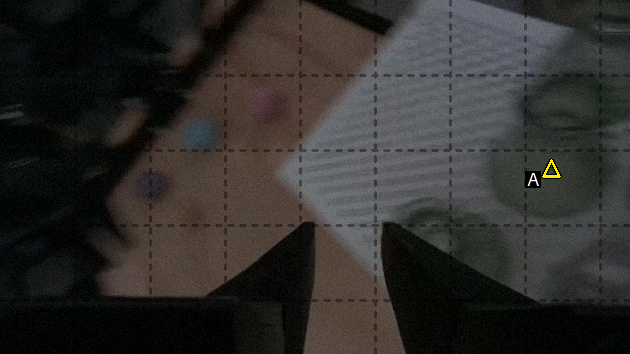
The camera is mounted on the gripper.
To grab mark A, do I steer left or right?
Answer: right
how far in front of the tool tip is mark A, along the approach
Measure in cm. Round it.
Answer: 11 cm
